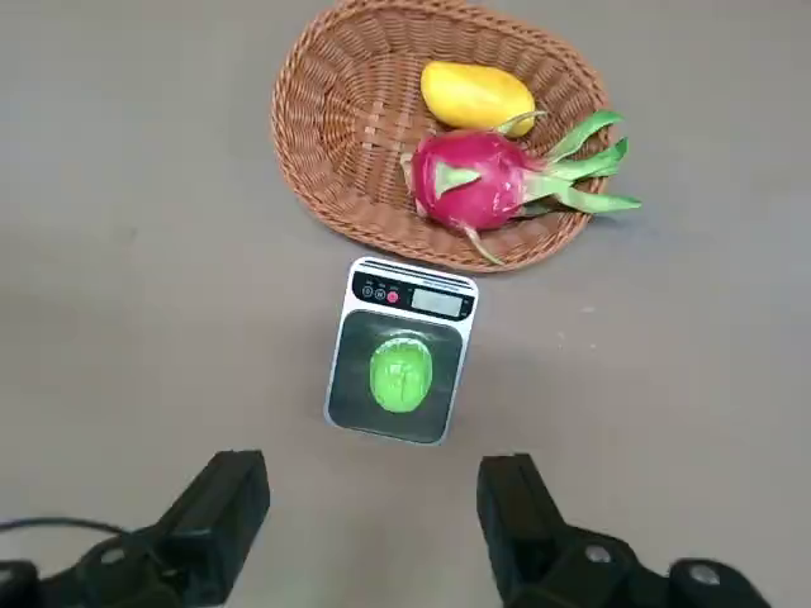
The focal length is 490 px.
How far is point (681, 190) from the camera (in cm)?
54.6
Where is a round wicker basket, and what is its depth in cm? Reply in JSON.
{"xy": [303, 152], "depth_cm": 52.0}
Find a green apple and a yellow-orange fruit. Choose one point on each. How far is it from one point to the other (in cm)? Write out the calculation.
Green apple: pixel (399, 374), depth ≈ 48.2 cm
Yellow-orange fruit: pixel (475, 95), depth ≈ 47.6 cm
Offset across the image ≈ 28.2 cm
Depth offset = 48.2 - 47.6 = 0.6 cm
Total distance = √(offset across the image² + depth offset²) = √(28.2² + 0.6²) = 28.2 cm
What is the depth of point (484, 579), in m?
0.622
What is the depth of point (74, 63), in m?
0.553
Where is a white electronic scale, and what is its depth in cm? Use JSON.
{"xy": [413, 295], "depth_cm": 55.6}
